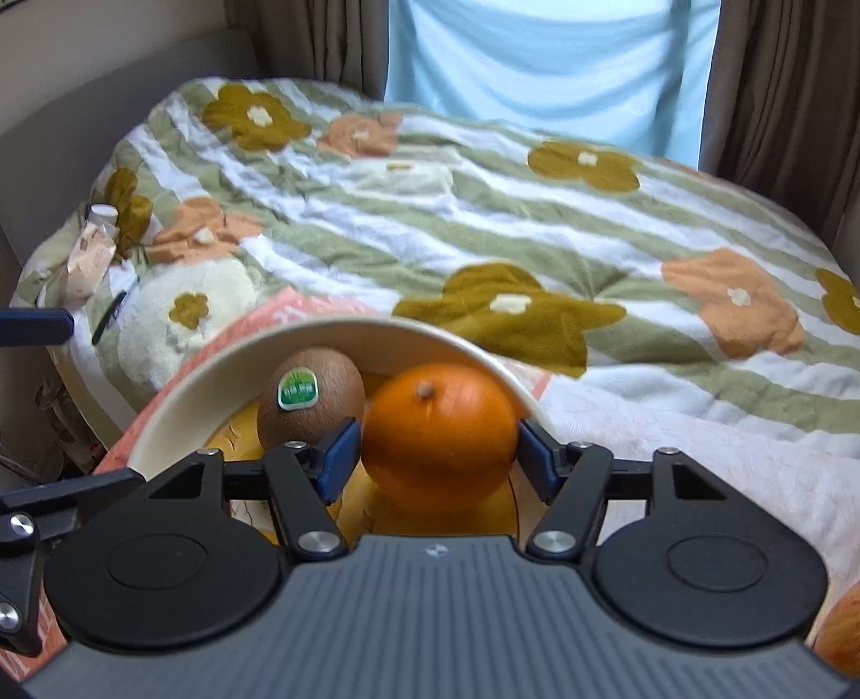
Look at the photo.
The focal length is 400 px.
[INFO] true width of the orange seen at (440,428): 0.050 metres
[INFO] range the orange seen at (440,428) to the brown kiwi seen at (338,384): 0.071 metres
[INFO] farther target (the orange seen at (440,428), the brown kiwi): the brown kiwi
